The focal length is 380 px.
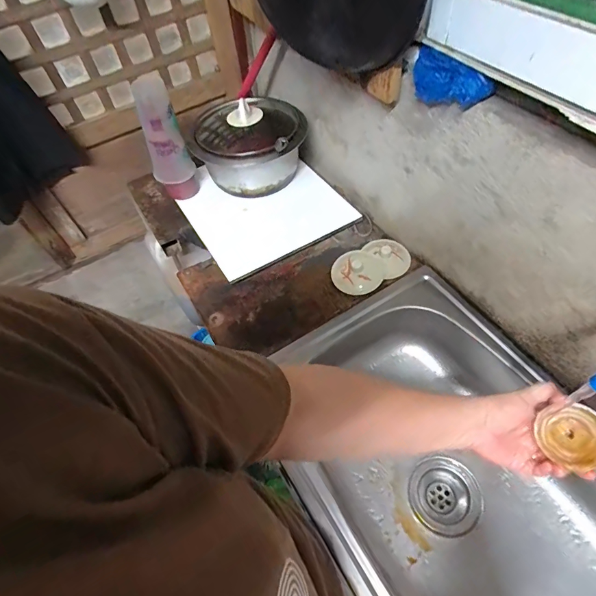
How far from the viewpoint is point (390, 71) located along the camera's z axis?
0.535 meters

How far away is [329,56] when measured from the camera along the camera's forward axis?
50.9 centimetres

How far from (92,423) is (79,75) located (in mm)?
895

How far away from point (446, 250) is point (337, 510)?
1.451ft

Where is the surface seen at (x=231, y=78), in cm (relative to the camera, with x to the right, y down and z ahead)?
(-16.3, -53.4, 93.0)

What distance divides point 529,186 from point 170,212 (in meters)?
0.748

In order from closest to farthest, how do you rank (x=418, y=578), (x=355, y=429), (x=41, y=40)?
1. (x=355, y=429)
2. (x=418, y=578)
3. (x=41, y=40)

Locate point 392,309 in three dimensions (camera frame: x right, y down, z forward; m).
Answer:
(0.165, 0.020, 0.670)

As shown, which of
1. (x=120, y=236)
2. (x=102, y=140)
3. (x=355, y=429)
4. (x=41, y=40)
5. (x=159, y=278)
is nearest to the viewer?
(x=355, y=429)

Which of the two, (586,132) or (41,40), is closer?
(586,132)

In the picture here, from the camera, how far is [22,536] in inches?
4.95

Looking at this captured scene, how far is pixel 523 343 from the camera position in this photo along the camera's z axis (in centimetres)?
59.6

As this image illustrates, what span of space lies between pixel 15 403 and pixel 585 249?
54.5 centimetres

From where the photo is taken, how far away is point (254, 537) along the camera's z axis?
222 millimetres

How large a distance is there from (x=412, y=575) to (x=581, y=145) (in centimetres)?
59.7

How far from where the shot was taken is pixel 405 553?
0.576 metres

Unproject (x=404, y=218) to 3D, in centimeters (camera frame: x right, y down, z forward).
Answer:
(20.2, -15.0, 72.4)

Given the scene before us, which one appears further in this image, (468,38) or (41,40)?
(41,40)

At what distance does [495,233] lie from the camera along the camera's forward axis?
1.796 ft

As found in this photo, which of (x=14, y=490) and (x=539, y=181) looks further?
(x=539, y=181)

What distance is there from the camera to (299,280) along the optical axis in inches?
28.58

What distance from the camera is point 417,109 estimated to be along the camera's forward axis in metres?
0.559

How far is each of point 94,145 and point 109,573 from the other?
3.236 feet
